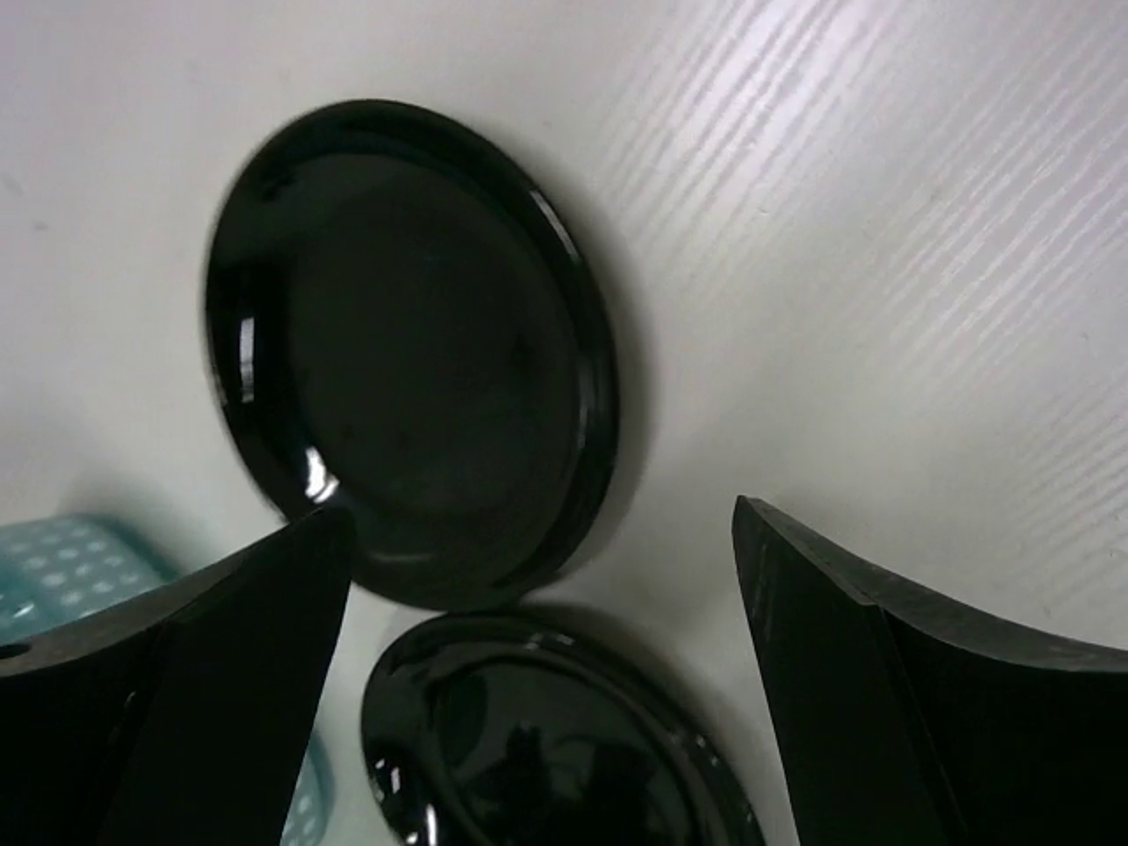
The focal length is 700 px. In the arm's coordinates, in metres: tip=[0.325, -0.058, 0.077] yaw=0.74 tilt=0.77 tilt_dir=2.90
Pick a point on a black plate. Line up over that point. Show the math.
Black plate: at (409, 330)
Where the gripper would land: (624, 463)
Offset right in the picture ≈ -0.069 m
Offset up in the picture ≈ 0.032 m
Picture right, in the arm's axes = (cos(yaw), sin(yaw)) = (cos(0.74), sin(0.74)) = (0.738, 0.674)
Picture up, in the arm's axes = (-sin(yaw), cos(yaw)) = (-0.674, 0.738)
Move = offset right · picture right + offset up · picture up = -0.069 · (0.738, 0.674) + 0.032 · (-0.674, 0.738) = (-0.072, -0.023) m
Target = tip + move = (0.325, -0.058) + (-0.072, -0.023) = (0.253, -0.081) m
Distance to move = √((-0.072)² + (-0.023)²) = 0.076 m
Lined up before the move (within 0.02 m)? 0.076 ≥ 0.02, so no
